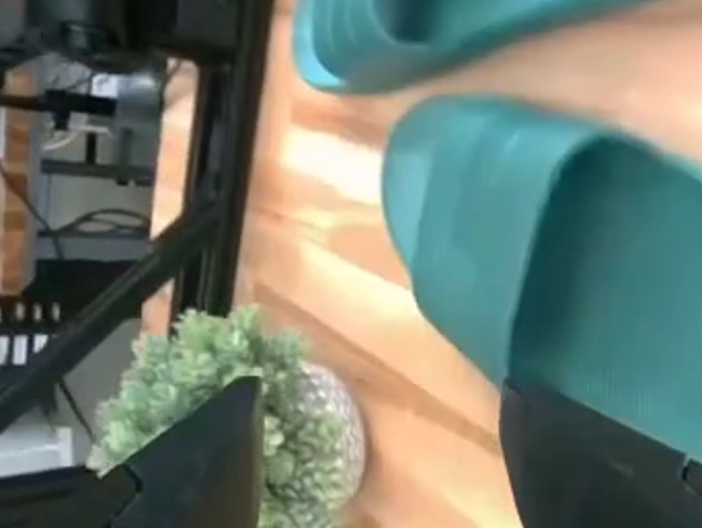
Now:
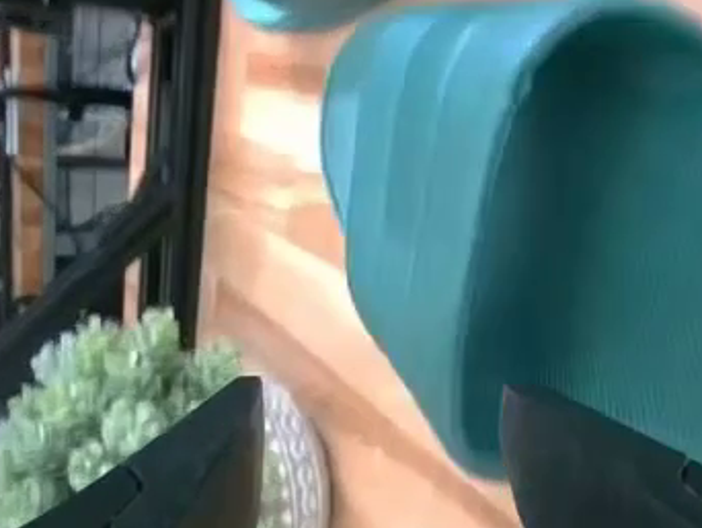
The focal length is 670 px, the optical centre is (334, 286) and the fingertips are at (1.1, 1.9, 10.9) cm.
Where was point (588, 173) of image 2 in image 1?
[587, 224]
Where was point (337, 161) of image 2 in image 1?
[396, 198]
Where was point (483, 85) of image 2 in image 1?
[530, 171]
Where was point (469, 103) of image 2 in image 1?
[520, 181]
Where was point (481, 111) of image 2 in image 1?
[529, 189]
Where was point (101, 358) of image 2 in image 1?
[209, 337]
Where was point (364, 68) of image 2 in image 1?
[426, 137]
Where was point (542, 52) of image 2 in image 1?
[569, 156]
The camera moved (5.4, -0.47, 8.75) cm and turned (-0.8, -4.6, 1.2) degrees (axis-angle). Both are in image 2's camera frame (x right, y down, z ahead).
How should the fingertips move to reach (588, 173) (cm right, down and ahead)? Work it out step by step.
In image 1: (587, 224)
Lens distortion: small
With the camera's turn undone = (587, 224) rotated by (0.8, 4.6, -1.2) degrees = (649, 206)
Parallax in x = 649 - 588 = 61 px
Pixels from centre = 649 - 334 = 315 px
Depth = (focal length * move right - pixels from centre * move ahead) / parallax = (670 * 5.4 - 315 * 8.75) / 61 = (3618 - 2756.25) / 61 = 861.75 / 61 = 14.1 cm
Right of the camera = (x - centre x) * depth / focal length = (588 - 334) * 14.1 / 670 = 5.3 cm
Down from the camera = (y - centre y) * depth / focal length = (173 - 286) * 14.1 / 670 = -2.4 cm
From the fingertips = (right, down, depth) - fingertips = (5.3, -2.4, 14.1) - (1.1, 1.9, 10.9) = (4.2, -4.3, 3.2) cm
If I closed now, would that point be between the fingertips? no
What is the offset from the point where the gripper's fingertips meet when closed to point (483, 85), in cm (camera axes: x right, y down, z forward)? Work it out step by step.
In image 1: (530, 171)
Lens distortion: small
With the camera's turn undone = (530, 171) rotated by (0.8, 4.6, -1.2) degrees = (588, 153)
Parallax in x = 588 - 483 = 105 px
Pixels from centre = 588 - 334 = 254 px
Depth = (focal length * move right - pixels from centre * move ahead) / parallax = (670 * 5.4 - 254 * 8.75) / 105 = (3618 - 2222.5) / 105 = 1395.5 / 105 = 13.3 cm
Right of the camera = (x - centre x) * depth / focal length = (483 - 334) * 13.3 / 670 = 3.0 cm
Down from the camera = (y - centre y) * depth / focal length = (85 - 286) * 13.3 / 670 = -4.0 cm
From the fingertips = (right, down, depth) - fingertips = (3.0, -4.0, 13.3) - (1.1, 1.9, 10.9) = (1.9, -5.9, 2.4) cm
If I closed now, would that point be between the fingertips? no
